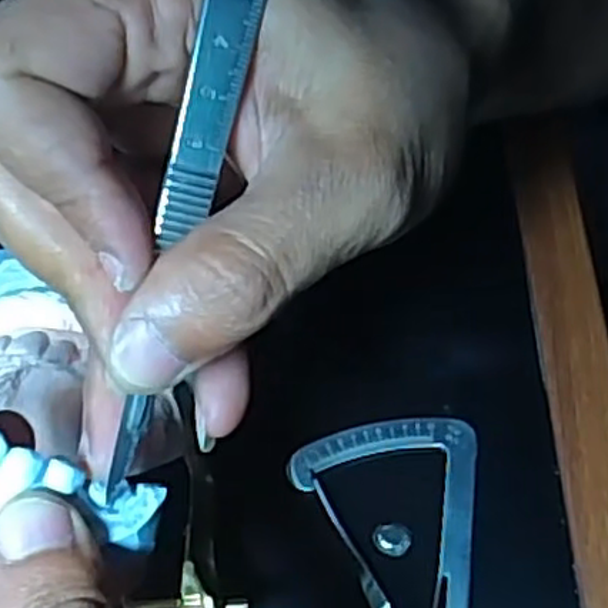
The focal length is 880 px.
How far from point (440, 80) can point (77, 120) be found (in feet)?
0.254

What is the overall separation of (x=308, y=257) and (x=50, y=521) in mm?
71

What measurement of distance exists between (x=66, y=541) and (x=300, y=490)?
0.127 meters

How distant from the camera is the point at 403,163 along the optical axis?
177mm

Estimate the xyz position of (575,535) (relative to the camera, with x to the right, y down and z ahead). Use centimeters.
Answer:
(8.6, 7.3, 27.3)

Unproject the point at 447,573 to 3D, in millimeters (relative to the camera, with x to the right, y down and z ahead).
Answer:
(45, 84, 274)

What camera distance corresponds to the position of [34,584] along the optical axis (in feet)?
0.547

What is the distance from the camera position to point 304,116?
179 millimetres

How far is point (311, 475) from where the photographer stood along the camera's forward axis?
0.961ft

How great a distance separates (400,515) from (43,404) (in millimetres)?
116

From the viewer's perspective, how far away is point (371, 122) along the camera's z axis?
176mm

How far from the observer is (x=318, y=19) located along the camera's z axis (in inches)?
6.95

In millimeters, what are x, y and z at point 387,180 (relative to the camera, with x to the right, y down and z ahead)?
(17, -24, 173)

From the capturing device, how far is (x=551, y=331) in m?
0.307

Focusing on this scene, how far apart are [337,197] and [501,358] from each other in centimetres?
15.7

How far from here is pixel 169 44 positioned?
0.169m

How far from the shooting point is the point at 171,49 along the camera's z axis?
17.0 centimetres

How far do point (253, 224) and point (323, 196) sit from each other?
15 mm
